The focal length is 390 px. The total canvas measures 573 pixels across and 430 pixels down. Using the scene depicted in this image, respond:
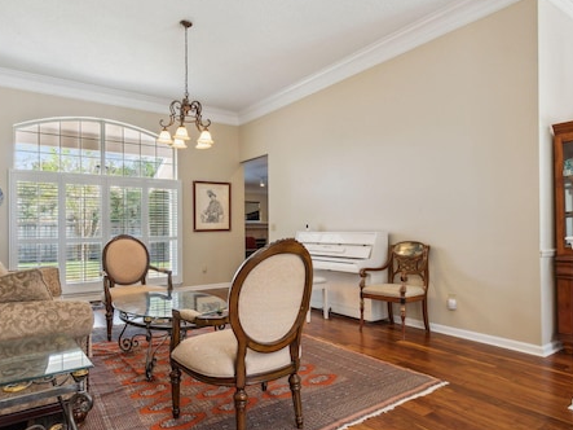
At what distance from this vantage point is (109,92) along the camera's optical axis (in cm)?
593

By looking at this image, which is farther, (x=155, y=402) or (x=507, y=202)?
(x=507, y=202)

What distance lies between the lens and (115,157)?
6.04 m

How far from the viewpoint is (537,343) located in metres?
3.32

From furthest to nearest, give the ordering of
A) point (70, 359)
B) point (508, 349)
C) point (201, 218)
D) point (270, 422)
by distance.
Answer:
point (201, 218) > point (508, 349) > point (270, 422) > point (70, 359)

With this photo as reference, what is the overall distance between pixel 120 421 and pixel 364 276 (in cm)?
274

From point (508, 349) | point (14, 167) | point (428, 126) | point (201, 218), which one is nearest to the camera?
point (508, 349)

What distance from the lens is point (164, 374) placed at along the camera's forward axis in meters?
2.80

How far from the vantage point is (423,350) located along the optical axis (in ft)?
11.3

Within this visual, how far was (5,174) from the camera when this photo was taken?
5144mm

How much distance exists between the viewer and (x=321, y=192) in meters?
5.51

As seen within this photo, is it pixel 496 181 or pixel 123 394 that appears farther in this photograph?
pixel 496 181

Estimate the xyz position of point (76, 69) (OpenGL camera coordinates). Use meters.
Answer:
(-2.73, 1.88, -5.13)

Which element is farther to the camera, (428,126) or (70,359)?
(428,126)

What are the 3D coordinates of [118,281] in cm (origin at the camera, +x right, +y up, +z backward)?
(-179, -71, -407)

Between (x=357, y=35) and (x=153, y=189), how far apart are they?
3809 millimetres

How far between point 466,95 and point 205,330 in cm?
349

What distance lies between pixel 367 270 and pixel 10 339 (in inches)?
129

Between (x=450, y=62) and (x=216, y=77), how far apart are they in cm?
299

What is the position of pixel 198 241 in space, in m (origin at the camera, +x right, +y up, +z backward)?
(-1.54, -0.47, -6.80)

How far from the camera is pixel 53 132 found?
18.3 ft

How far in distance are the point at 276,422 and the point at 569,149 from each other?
3.30 m

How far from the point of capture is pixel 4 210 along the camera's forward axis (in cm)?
508
